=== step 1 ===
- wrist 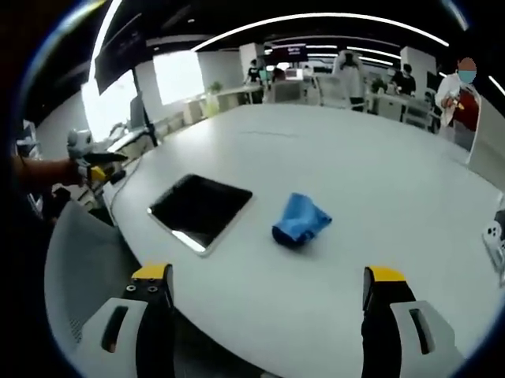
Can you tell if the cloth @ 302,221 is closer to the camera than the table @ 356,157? yes
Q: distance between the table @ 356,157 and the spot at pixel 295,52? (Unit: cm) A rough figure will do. 313 cm
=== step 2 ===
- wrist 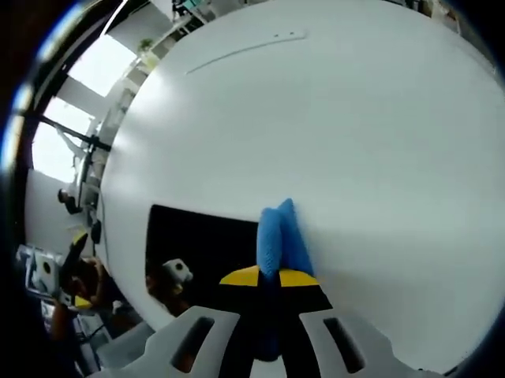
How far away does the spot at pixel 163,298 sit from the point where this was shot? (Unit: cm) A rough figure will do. 18 cm
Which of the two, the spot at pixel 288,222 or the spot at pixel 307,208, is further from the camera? the spot at pixel 307,208
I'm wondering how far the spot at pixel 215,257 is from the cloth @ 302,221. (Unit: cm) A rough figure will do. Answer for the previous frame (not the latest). 14 cm
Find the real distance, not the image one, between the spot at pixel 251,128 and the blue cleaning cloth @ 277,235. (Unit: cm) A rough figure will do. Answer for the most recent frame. 13 cm
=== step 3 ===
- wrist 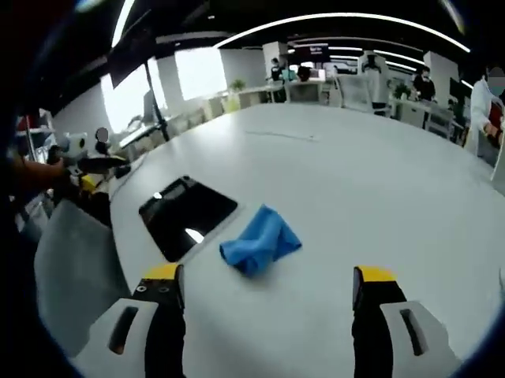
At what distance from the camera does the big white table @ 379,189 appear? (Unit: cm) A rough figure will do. 27 cm
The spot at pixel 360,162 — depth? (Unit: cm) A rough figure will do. 36 cm
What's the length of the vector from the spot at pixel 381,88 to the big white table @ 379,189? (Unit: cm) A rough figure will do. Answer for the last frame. 225 cm
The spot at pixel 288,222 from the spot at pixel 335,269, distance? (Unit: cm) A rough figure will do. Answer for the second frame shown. 6 cm
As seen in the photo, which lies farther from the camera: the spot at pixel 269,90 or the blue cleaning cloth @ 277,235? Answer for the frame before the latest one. the spot at pixel 269,90
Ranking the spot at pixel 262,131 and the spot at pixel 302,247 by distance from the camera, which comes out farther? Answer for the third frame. the spot at pixel 262,131
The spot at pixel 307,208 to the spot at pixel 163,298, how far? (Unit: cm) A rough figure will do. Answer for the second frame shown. 24 cm
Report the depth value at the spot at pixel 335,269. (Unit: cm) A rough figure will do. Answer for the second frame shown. 12 cm
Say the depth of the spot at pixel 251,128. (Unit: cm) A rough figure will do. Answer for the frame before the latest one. 19 cm
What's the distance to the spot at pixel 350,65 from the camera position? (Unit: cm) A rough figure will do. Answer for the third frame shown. 321 cm
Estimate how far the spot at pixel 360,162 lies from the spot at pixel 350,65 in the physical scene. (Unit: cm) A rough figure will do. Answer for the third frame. 515 cm
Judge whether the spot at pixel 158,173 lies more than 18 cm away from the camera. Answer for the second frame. yes
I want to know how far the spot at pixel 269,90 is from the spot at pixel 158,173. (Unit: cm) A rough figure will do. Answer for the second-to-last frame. 22 cm
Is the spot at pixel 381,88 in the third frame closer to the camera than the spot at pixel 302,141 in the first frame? no
